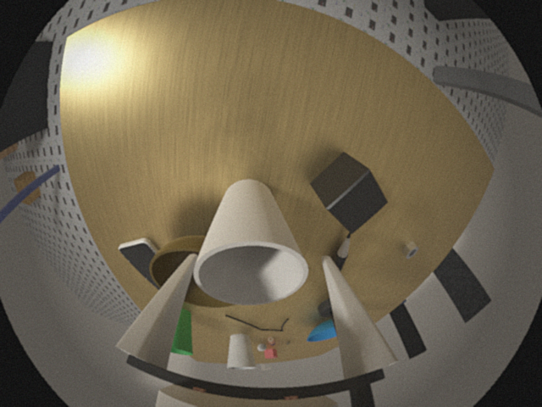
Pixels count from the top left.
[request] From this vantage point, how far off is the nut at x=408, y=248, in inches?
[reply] 10.5 in
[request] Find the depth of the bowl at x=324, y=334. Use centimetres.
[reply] 47.0 cm
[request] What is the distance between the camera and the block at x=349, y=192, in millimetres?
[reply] 131 mm
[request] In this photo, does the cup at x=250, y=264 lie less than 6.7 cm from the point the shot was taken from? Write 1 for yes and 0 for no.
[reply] 0
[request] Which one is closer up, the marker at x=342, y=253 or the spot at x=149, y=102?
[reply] The spot at x=149, y=102
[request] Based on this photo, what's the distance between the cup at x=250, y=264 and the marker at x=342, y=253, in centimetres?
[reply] 14.2 cm
